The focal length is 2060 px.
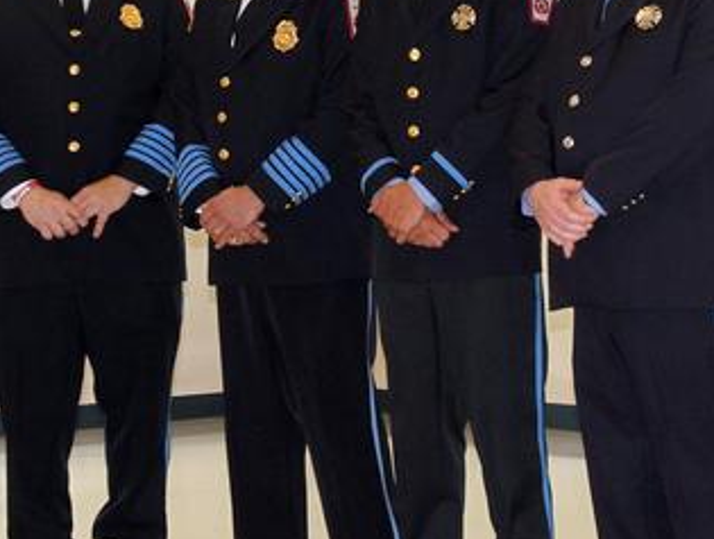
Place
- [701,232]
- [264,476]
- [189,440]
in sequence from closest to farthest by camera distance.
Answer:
[701,232], [264,476], [189,440]

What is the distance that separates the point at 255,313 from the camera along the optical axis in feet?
15.8

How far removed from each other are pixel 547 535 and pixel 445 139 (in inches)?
34.1

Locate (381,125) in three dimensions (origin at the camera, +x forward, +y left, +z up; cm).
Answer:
(455, -6, 32)

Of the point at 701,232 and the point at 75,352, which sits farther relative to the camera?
the point at 75,352

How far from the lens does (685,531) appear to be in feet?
13.6

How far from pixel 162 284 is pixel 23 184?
0.43m

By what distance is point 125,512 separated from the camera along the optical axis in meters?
5.07

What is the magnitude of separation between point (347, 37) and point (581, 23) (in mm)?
644

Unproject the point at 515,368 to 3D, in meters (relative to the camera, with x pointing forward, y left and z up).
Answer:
(4.38, -0.33, -0.21)

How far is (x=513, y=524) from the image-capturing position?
4.41m

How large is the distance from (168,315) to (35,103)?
62cm

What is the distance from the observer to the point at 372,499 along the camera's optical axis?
471 cm

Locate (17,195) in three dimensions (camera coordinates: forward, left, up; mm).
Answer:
(4910, 816, 176)

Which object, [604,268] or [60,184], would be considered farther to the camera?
[60,184]

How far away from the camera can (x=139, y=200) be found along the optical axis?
5031 millimetres

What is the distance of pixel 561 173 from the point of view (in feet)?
14.0

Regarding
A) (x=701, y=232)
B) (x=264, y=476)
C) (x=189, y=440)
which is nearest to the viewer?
(x=701, y=232)

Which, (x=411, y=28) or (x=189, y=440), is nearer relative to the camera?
(x=411, y=28)

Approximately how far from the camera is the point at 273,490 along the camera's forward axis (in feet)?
16.0

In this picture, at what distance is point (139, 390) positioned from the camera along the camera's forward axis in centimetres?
505

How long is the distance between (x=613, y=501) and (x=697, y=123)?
80cm

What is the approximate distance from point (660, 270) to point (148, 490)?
5.13 feet
